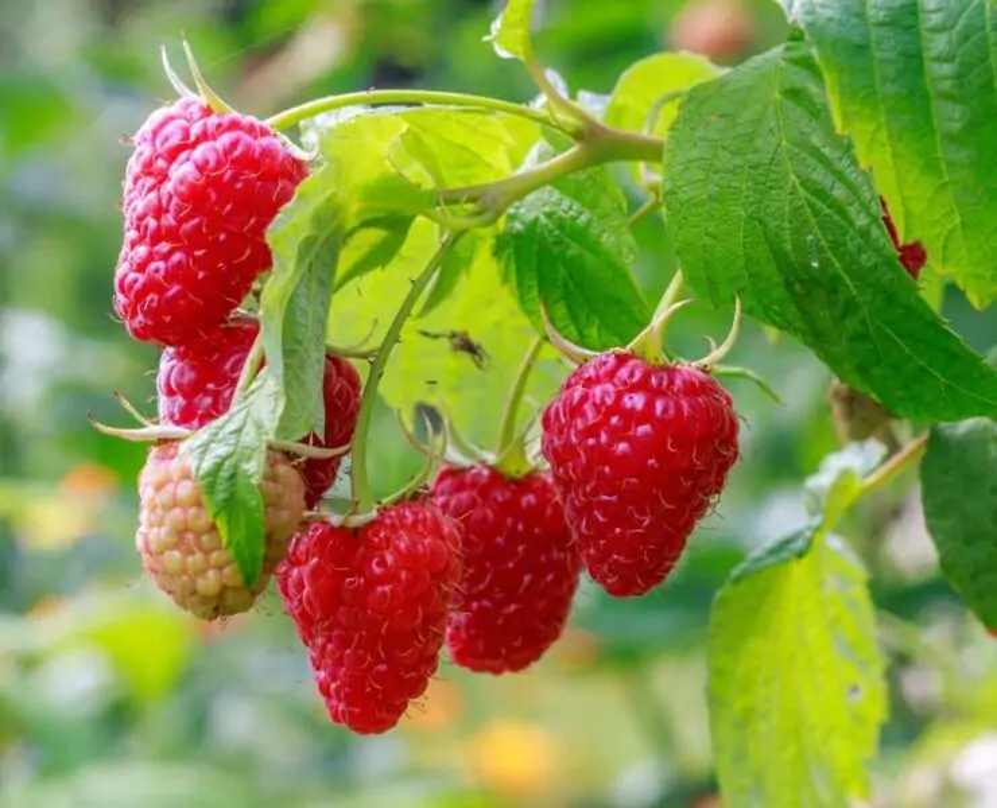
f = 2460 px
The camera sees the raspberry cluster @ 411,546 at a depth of 10 inches.
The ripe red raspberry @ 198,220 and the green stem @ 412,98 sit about 1 inch from each other.
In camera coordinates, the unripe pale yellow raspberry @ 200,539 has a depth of 9 inches.
